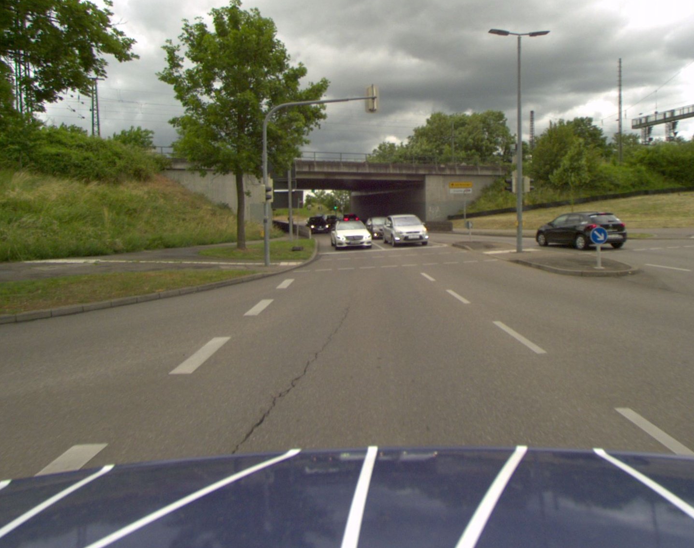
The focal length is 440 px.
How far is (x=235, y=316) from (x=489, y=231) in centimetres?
2711

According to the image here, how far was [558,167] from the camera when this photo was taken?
127ft

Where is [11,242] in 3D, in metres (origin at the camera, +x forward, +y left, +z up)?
(15.35, 11.07, 1.13)

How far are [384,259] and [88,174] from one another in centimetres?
2086

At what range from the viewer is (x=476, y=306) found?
845 centimetres

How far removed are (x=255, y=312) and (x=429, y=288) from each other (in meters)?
4.25

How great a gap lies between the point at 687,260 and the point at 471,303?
29.4 feet

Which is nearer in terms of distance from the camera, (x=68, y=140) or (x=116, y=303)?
(x=116, y=303)

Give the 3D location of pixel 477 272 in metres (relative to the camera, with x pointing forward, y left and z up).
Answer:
(13.26, -4.02, 0.07)

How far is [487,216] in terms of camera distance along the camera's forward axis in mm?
38968

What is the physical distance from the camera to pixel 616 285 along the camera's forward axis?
10008 mm

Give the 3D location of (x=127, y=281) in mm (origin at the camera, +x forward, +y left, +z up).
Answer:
(11754, 5568, -140)

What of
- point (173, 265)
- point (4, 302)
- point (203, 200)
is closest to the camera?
point (4, 302)

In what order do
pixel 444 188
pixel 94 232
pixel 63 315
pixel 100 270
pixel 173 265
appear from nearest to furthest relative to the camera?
pixel 63 315 → pixel 100 270 → pixel 173 265 → pixel 94 232 → pixel 444 188

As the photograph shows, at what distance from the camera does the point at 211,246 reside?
23442 millimetres

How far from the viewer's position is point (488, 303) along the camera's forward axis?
28.4ft

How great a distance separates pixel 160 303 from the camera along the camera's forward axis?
10.1m

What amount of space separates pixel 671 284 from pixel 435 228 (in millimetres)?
26233

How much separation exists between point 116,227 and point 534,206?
106 ft

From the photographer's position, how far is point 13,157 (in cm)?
2669

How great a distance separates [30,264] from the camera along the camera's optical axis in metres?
15.4

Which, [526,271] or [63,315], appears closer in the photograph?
[63,315]

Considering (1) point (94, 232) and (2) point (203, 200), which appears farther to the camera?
(2) point (203, 200)
